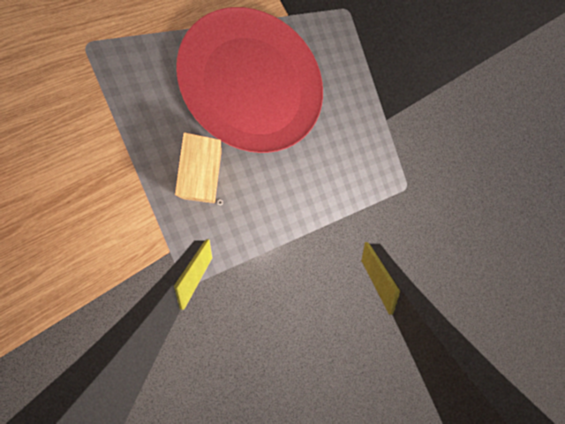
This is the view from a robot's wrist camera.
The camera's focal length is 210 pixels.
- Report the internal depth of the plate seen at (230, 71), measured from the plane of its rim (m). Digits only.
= 0.019
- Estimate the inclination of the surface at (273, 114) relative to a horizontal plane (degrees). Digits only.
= 0
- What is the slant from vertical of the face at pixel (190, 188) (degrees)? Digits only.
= 90
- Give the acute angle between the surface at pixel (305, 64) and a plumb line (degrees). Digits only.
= 67
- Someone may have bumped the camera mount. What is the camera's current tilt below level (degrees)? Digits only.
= 74
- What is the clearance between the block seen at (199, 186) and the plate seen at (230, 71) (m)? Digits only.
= 0.013
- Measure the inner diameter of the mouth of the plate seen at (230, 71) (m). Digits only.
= 0.274
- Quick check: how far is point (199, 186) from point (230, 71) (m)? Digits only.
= 0.248
